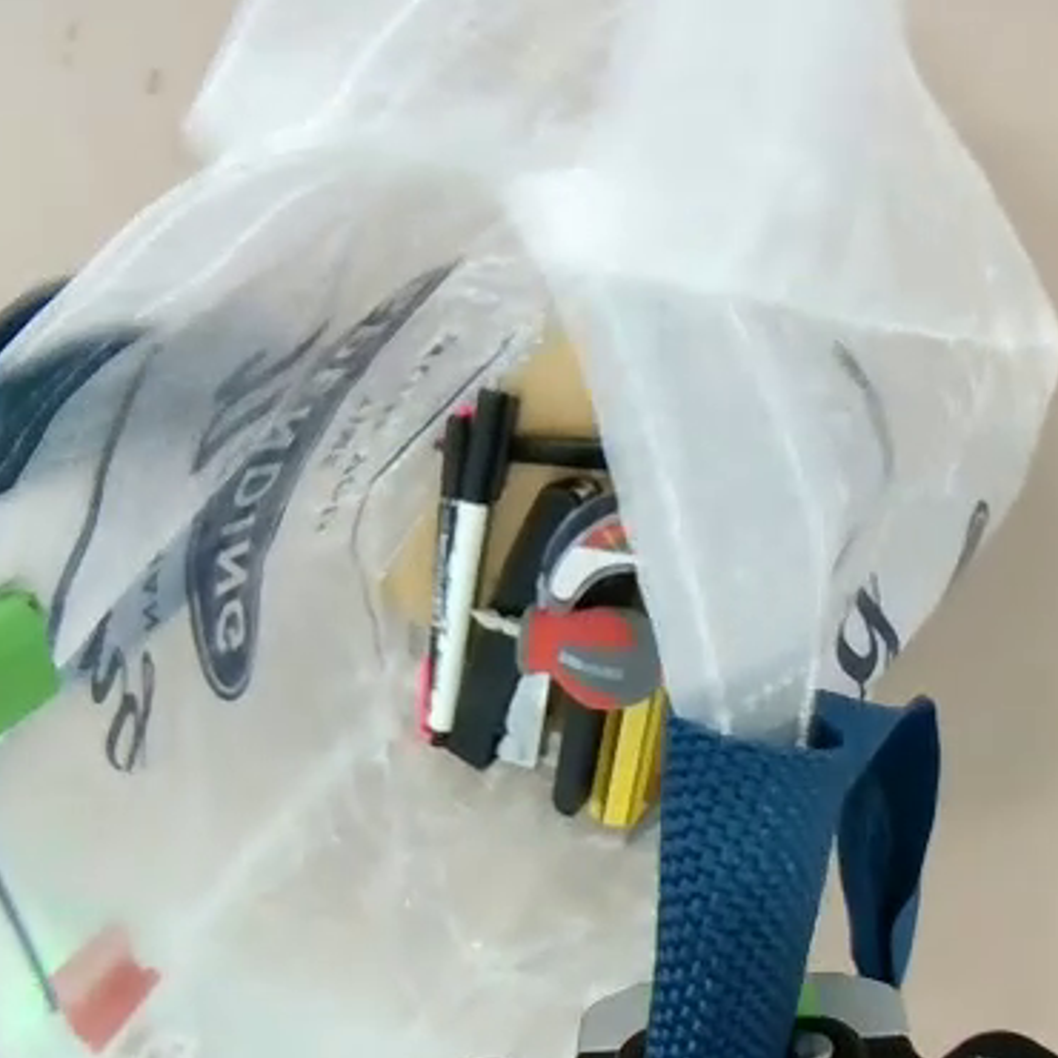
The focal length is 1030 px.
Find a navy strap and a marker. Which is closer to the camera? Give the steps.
Navy strap: at (756, 813), depth ≈ 8.4 cm
Marker: at (487, 447), depth ≈ 33.7 cm
Comparison: 8.4 < 33.7
Closer to the camera: navy strap
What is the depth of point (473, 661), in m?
0.354
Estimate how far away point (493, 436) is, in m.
0.336
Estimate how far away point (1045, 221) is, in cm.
29.8
